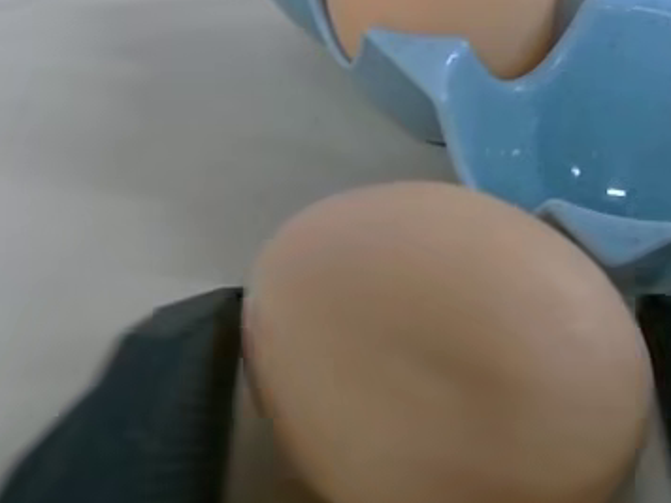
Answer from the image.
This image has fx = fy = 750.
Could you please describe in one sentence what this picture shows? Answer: A brown egg sits between two dark gripper fingers over a pale surface, beside a glossy blue holder that has another egg in it.
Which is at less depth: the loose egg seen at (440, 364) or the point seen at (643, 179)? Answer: the loose egg
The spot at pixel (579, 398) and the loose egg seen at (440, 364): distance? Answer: 0.6 inches
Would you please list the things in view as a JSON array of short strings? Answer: ["brown egg between the gripper fingers", "brown egg in the holder", "glossy blue egg holder", "dark gripper fingers", "pale grey surface"]
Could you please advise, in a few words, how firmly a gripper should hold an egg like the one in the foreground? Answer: Gently, with light, even pressure.
